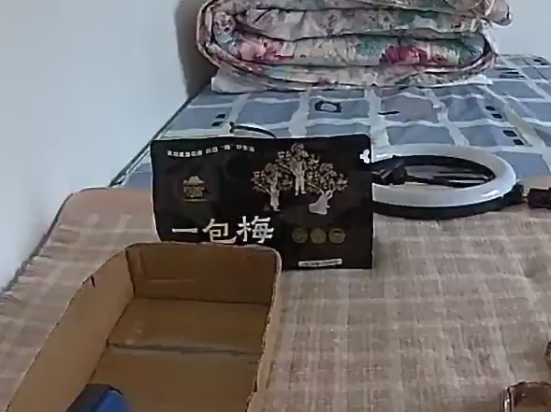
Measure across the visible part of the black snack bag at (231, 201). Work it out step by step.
Real span ~ 23.4 cm
Edge pixels: (153, 201), (370, 201)
Apparent span = 370 - 153 = 217 px
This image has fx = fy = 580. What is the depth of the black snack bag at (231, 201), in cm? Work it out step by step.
Depth = focal length * real span / apparent span = 580 * 23.4 / 217 = 62.5 cm
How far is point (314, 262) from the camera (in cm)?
61.9
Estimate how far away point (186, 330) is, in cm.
51.8
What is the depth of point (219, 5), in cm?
122.8
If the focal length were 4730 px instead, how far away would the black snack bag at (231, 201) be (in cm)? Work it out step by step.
Depth = focal length * real span / apparent span = 4730 * 23.4 / 217 = 510.1 cm
